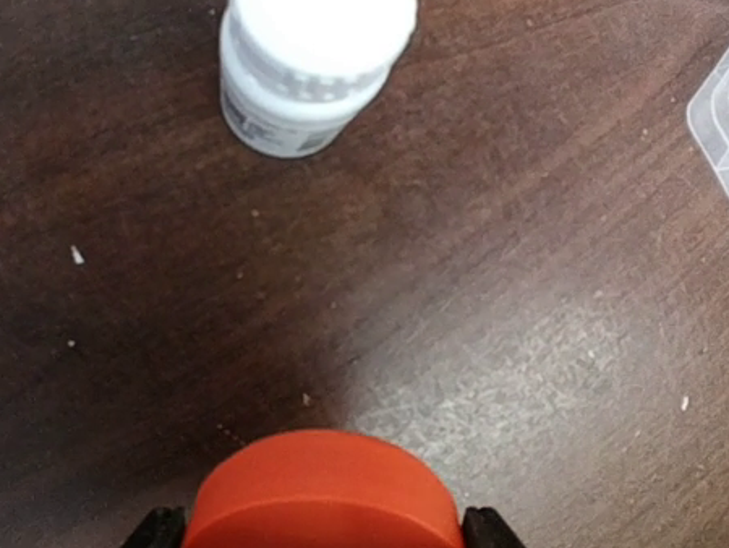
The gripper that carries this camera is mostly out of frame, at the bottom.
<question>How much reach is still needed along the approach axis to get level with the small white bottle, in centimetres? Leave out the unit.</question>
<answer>2.1</answer>
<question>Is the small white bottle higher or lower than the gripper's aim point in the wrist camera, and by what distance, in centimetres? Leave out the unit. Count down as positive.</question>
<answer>-8.8</answer>
